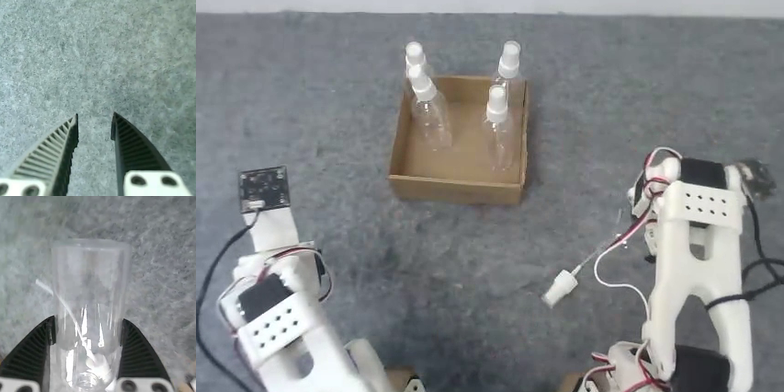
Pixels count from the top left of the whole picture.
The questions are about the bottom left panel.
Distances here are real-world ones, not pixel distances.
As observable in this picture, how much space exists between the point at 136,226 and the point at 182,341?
0.125m

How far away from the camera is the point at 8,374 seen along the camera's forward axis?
0.079 meters

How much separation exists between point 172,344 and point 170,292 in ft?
0.199

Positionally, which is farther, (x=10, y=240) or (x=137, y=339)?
(x=10, y=240)

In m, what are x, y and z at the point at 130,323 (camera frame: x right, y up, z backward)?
(0.022, -0.020, -0.127)

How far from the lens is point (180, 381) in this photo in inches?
8.56

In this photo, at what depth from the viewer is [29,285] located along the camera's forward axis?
186 millimetres

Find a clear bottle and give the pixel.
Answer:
[88,277]

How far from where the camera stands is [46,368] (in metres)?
0.090

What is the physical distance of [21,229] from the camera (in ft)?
0.543

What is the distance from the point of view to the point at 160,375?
3.32 inches

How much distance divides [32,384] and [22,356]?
0.90 inches

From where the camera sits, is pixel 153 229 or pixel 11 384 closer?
pixel 11 384

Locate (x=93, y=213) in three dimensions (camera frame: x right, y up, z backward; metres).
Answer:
(-0.004, 0.068, -0.156)

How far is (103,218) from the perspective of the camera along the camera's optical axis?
0.516 ft

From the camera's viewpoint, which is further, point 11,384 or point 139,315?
point 139,315

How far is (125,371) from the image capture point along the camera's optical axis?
0.291 ft
